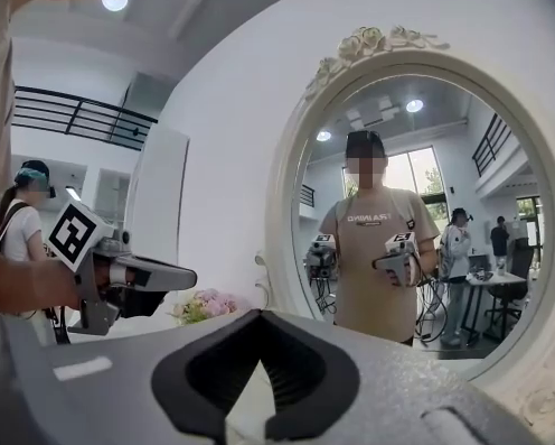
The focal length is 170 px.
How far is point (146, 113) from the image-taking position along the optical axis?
100.47 inches

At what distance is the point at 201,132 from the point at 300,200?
0.770 metres

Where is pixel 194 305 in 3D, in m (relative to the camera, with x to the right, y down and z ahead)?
(-0.208, 0.209, 0.368)

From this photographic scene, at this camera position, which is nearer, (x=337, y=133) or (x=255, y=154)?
(x=337, y=133)

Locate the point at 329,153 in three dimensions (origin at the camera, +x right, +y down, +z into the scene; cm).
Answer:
(10.7, -14.1, 32.8)

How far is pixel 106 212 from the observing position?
2.426 metres

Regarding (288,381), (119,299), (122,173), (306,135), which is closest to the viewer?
(288,381)

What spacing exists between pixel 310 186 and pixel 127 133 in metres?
3.938

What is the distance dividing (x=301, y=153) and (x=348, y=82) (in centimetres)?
18.0

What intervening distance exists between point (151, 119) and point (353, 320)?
13.917 ft

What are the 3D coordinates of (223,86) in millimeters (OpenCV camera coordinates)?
(-263, -703, 717)

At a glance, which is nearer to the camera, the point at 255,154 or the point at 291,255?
the point at 291,255

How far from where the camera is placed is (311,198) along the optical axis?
34.2cm

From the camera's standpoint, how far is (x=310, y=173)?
1.149 ft

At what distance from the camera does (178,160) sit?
893 mm

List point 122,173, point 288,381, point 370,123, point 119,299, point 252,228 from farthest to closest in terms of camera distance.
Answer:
point 122,173, point 252,228, point 370,123, point 119,299, point 288,381

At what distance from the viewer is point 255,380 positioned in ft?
1.039

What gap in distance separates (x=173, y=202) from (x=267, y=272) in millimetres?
792

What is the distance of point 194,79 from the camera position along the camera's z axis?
1.268m

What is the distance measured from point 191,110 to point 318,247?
1337 millimetres

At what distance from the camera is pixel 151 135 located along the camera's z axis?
2.517ft

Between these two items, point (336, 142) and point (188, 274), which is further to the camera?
point (336, 142)

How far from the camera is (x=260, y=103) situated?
0.478m
